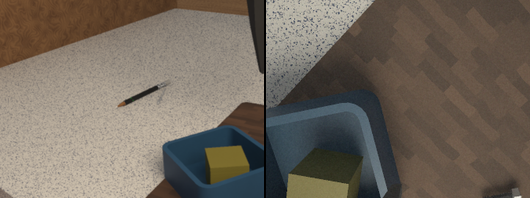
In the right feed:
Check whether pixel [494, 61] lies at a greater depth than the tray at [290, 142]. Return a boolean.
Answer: false
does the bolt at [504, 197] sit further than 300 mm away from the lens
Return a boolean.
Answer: false
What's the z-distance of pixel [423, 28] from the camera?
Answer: approximately 202 mm
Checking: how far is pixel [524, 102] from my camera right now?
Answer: approximately 207 mm
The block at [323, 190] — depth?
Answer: approximately 195 mm
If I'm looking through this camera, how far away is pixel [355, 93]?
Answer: approximately 208 mm
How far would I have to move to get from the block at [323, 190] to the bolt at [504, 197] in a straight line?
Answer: approximately 145 mm
